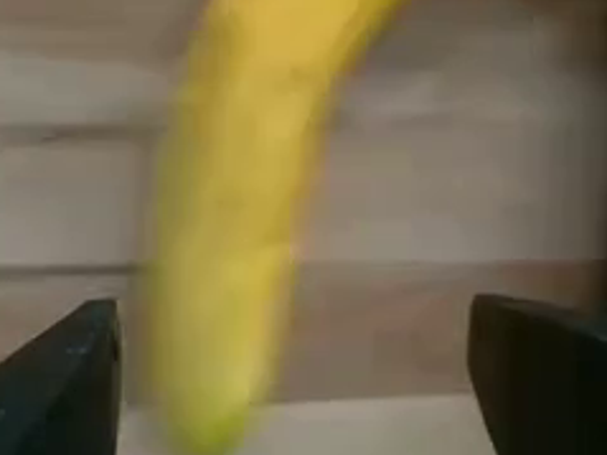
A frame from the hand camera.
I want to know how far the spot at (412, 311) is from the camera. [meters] 0.265 m
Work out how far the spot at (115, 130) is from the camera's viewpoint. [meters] 0.219 m
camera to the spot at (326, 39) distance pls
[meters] 0.198 m
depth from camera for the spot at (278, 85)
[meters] 0.195 m
